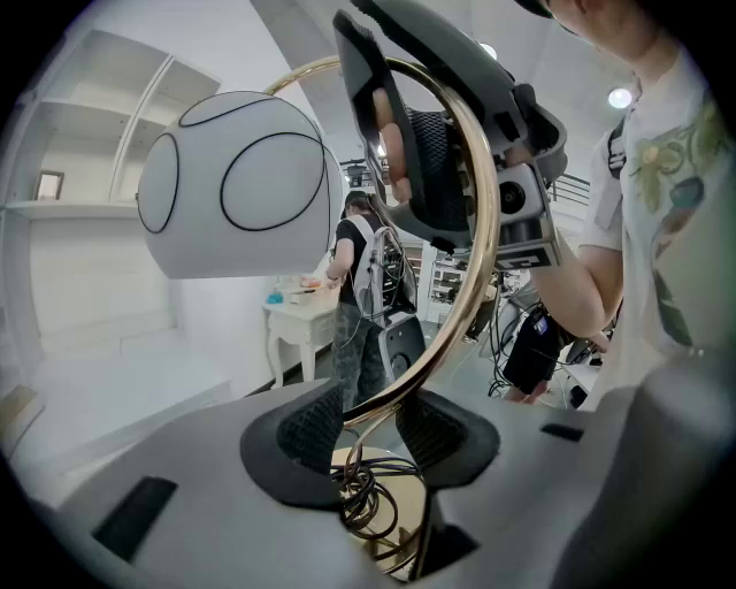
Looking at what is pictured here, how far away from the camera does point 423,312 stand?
138.87 inches

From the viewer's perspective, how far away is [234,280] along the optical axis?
920 mm

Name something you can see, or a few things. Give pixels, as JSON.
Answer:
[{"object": "coiled cord", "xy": [368, 506]}, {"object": "gold stem", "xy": [467, 289]}]

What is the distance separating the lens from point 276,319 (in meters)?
1.122
